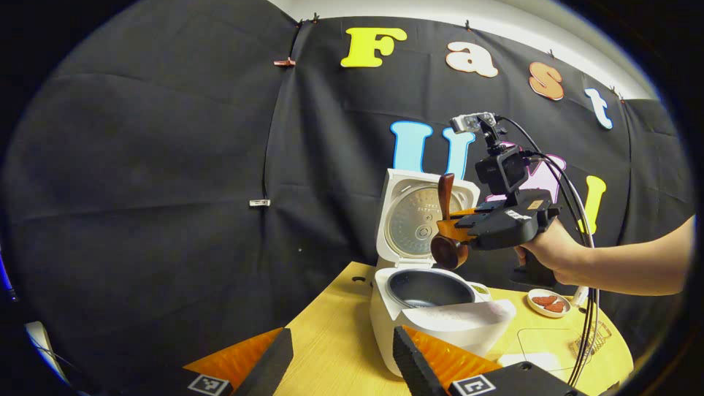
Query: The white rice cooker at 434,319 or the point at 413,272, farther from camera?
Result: the point at 413,272
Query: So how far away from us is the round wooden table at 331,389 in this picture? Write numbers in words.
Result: twenty-seven centimetres
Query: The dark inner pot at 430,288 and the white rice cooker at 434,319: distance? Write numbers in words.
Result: twenty-six centimetres
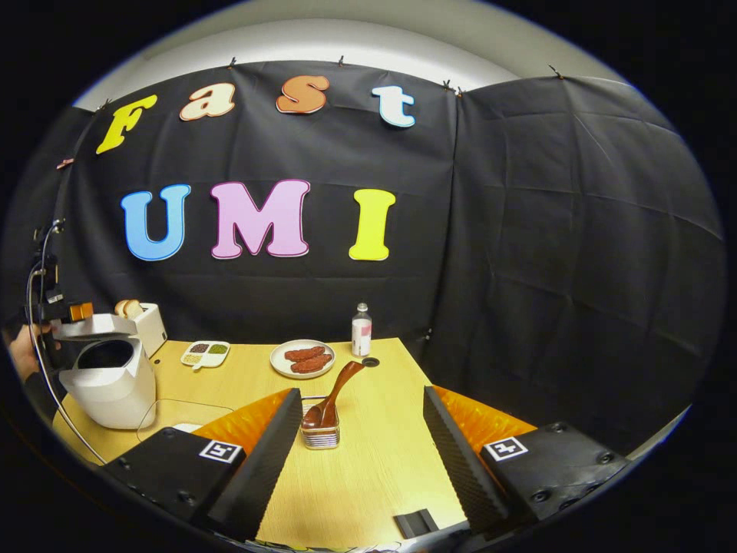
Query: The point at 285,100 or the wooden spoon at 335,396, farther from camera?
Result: the point at 285,100
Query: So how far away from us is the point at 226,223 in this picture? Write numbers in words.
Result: seventy-five centimetres
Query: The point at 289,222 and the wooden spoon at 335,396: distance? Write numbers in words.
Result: sixty-six centimetres
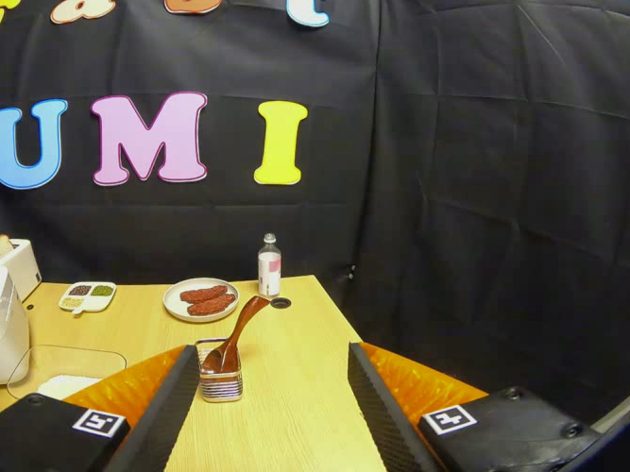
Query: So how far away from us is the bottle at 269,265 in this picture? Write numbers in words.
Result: seventy-five centimetres
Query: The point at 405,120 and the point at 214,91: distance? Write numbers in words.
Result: sixty-three centimetres
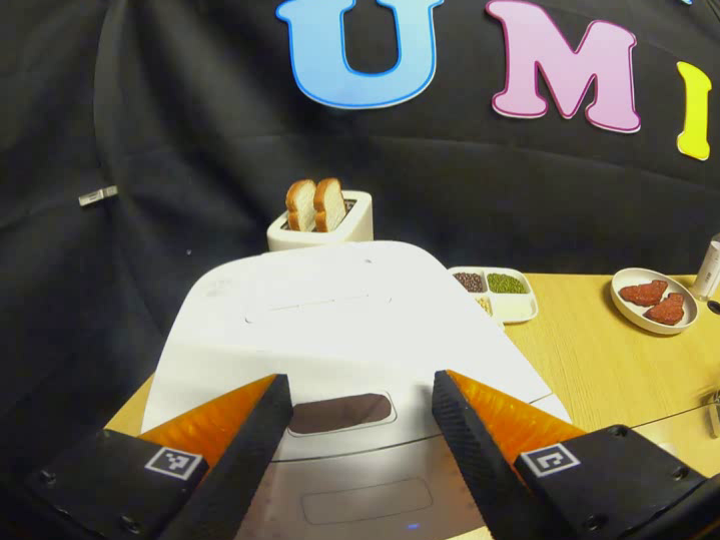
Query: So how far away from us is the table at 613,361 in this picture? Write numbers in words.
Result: thirty-four centimetres
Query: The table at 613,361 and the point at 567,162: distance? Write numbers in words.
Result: forty-two centimetres
